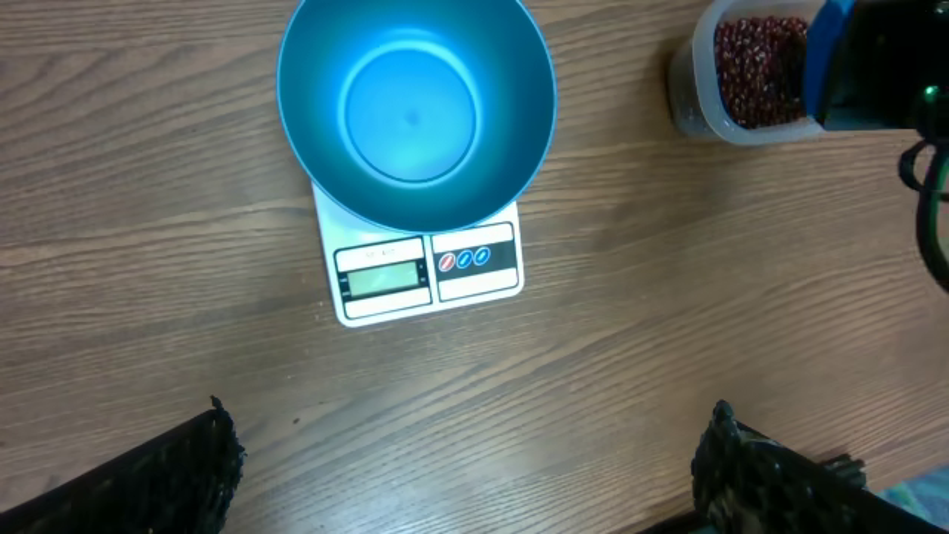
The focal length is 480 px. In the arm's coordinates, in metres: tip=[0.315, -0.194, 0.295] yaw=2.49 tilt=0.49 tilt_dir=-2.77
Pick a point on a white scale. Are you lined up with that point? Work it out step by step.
White scale: at (430, 273)
Where the gripper would land: (375, 295)
Gap right in the image ~ 0.041 m
Gap up in the image ~ 0.017 m
Image right, in the arm's axes = (cos(yaw), sin(yaw)) = (cos(2.49), sin(2.49)) = (-0.795, 0.606)
Image up, in the arm's axes = (-sin(yaw), cos(yaw)) = (-0.606, -0.795)
Move = gap right * image right + gap up * image up = 0.041 * (-0.795, 0.606) + 0.017 * (-0.606, -0.795) = (-0.043, 0.011) m
Goal = tip + move = (0.315, -0.194) + (-0.043, 0.011) = (0.272, -0.183) m
Distance to move = sqrt((-0.043)**2 + 0.011**2) = 0.044 m
Lined up (within 0.02 m)? 0.044 >= 0.02, so no
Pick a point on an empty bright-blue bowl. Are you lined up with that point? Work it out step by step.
Empty bright-blue bowl: at (417, 110)
Where the gripper would land: (375, 295)
Gap right in the image ~ 0.028 m
Gap up in the image ~ 0.135 m
Image right, in the arm's axes = (cos(yaw), sin(yaw)) = (cos(2.49), sin(2.49)) = (-0.795, 0.606)
Image up, in the arm's axes = (-sin(yaw), cos(yaw)) = (-0.606, -0.795)
Move = gap right * image right + gap up * image up = 0.028 * (-0.795, 0.606) + 0.135 * (-0.606, -0.795) = (-0.104, -0.090) m
Goal = tip + move = (0.315, -0.194) + (-0.104, -0.090) = (0.211, -0.284) m
Distance to move = sqrt((-0.104)**2 + (-0.090)**2) = 0.138 m
Lined up (within 0.02 m)? 0.138 >= 0.02, so no
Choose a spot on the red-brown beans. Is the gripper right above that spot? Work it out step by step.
Red-brown beans: at (749, 67)
Where the gripper would land: (375, 295)
Gap right in the image ~ 0.302 m
Gap up in the image ~ 0.190 m
Image right, in the arm's axes = (cos(yaw), sin(yaw)) = (cos(2.49), sin(2.49)) = (-0.795, 0.606)
Image up, in the arm's axes = (-sin(yaw), cos(yaw)) = (-0.606, -0.795)
Move = gap right * image right + gap up * image up = 0.302 * (-0.795, 0.606) + 0.190 * (-0.606, -0.795) = (-0.355, 0.032) m
Goal = tip + move = (0.315, -0.194) + (-0.355, 0.032) = (-0.040, -0.162) m
Distance to move = sqrt((-0.355)**2 + 0.032**2) = 0.356 m
Lined up (within 0.02 m)? 0.356 >= 0.02, so no
